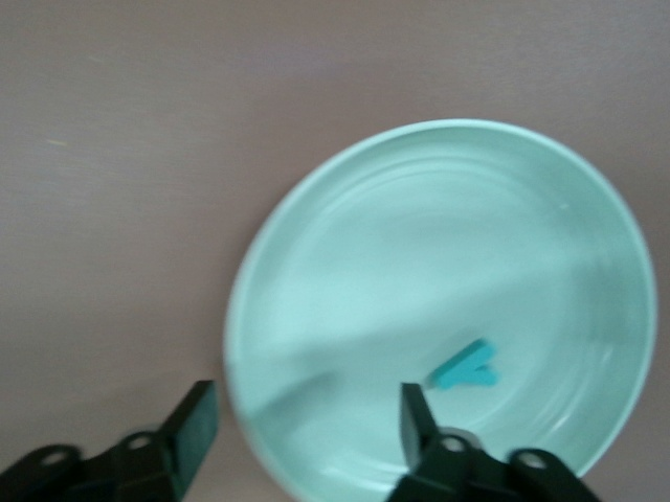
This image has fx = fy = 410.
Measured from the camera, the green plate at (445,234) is 20 cm away.
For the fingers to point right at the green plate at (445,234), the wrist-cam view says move up.
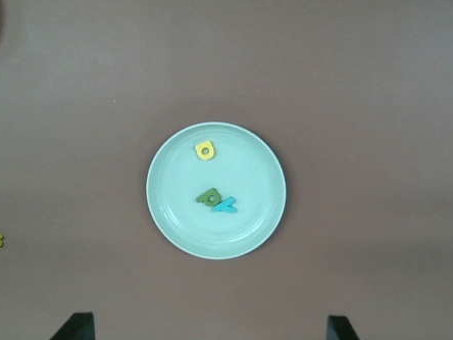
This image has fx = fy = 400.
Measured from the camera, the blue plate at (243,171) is 57 cm away.
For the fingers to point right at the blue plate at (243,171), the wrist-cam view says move up.
